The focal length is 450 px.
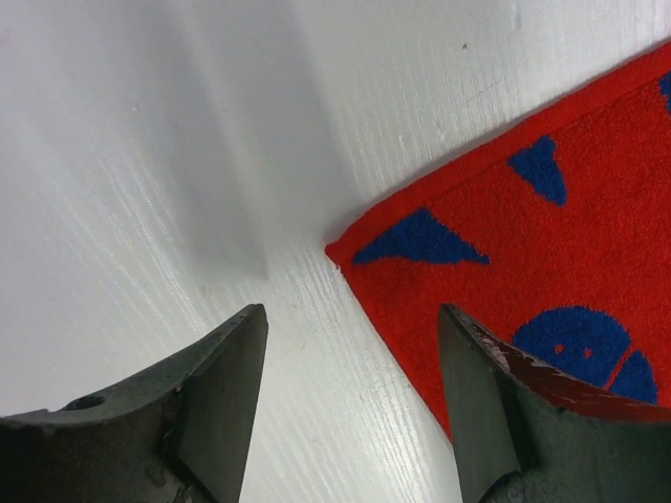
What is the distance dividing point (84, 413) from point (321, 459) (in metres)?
0.16

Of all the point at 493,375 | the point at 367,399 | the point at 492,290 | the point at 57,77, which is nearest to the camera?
the point at 493,375

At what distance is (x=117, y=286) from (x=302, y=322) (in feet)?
0.22

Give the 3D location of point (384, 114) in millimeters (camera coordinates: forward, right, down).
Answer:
(141, 15, -43)

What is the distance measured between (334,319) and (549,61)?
0.11 m

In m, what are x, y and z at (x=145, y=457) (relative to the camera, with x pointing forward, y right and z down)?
(0.063, -0.026, 0.028)

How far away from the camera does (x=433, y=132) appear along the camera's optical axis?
5.67 inches

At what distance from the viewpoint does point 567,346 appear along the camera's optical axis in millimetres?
183

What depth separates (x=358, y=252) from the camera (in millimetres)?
161

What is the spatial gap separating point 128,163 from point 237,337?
0.236ft

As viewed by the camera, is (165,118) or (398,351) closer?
(165,118)

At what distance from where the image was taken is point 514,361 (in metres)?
0.09

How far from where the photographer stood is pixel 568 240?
0.533 feet

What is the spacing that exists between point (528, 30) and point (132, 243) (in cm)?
14.4

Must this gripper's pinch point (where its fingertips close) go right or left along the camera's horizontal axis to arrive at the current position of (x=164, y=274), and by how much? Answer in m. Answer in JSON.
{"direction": "left", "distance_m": 0.065}

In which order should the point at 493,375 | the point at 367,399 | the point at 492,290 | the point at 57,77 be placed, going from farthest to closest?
the point at 367,399 > the point at 492,290 > the point at 57,77 > the point at 493,375

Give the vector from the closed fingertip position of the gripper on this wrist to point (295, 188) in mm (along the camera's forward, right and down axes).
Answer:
(1, -18, -40)

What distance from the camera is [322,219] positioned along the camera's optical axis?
0.511 ft

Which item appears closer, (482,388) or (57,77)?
(482,388)

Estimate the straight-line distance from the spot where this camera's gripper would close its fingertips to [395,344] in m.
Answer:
0.04

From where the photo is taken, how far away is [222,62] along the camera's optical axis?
0.13 meters

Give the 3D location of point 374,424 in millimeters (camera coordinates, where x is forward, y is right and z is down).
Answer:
(200, 18, 77)

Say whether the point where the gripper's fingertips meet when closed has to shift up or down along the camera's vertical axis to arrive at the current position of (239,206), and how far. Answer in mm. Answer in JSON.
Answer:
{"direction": "up", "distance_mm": 34}

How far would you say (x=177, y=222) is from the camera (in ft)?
0.51

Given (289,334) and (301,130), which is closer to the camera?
(301,130)

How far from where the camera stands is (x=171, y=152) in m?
0.14
